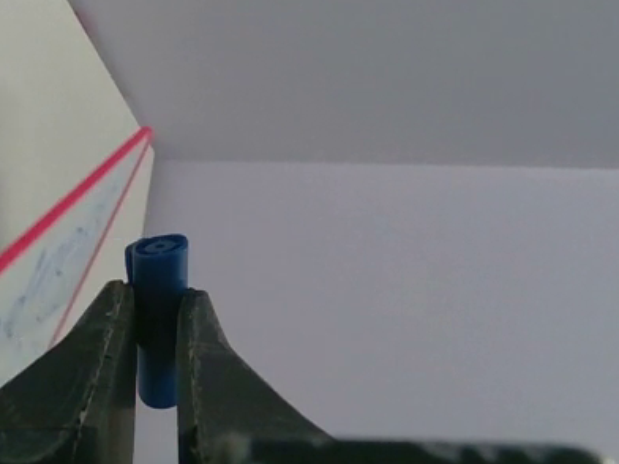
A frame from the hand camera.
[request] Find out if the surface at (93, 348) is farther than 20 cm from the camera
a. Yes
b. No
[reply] b. No
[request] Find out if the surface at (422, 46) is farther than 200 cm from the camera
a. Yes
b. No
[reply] b. No
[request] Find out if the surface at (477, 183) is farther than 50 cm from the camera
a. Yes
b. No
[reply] a. Yes
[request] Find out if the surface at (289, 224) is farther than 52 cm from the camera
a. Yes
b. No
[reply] a. Yes
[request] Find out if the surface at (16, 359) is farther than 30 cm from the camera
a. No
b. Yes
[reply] b. Yes
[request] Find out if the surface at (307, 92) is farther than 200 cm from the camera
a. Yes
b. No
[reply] b. No
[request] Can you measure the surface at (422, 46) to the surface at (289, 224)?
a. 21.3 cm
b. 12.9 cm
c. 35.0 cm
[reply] c. 35.0 cm
